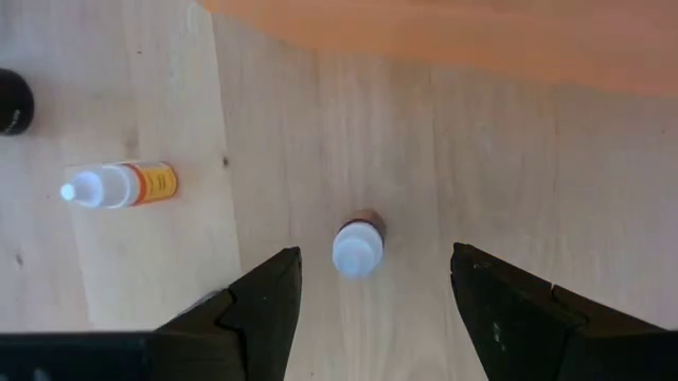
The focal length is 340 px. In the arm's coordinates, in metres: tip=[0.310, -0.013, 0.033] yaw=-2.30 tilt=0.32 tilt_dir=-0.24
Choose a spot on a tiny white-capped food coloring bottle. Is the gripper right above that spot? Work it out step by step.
Tiny white-capped food coloring bottle: pixel (357, 249)
Where the gripper would land: (375, 247)
Gap right in the picture ≈ -0.006 m
Gap up in the picture ≈ 0.000 m
Picture right, in the arm's axes = (cos(yaw), sin(yaw)) = (cos(-2.30), sin(-2.30)) = (-0.666, -0.746)
Picture up, in the arm's axes = (-sin(yaw), cos(yaw)) = (0.746, -0.666)
Move = gap right × picture right + gap up × picture up = -0.006 × (-0.666, -0.746) + 0.000 × (0.746, -0.666) = (0.004, 0.004) m
New position = tip + move = (0.310, -0.013) + (0.004, 0.004) = (0.314, -0.009) m
Length of the move = √(0.004² + 0.004²) = 0.006 m
Lined up (within 0.02 m)? 0.006 < 0.02, so yes
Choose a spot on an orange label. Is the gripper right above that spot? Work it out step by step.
Orange label: pixel (158, 182)
Where the gripper would land: (375, 247)
Gap right in the picture ≈ -0.099 m
Gap up in the picture ≈ 0.021 m
Picture right, in the arm's axes = (cos(yaw), sin(yaw)) = (cos(-2.30), sin(-2.30)) = (-0.666, -0.746)
Picture up, in the arm's axes = (-sin(yaw), cos(yaw)) = (0.746, -0.666)
Move = gap right × picture right + gap up × picture up = -0.099 × (-0.666, -0.746) + 0.021 × (0.746, -0.666) = (0.082, 0.060) m
New position = tip + move = (0.310, -0.013) + (0.082, 0.060) = (0.392, 0.047) m
Length of the move = √(0.082² + 0.060²) = 0.102 m
Lined up (within 0.02 m)? 0.102 ≥ 0.02, so no
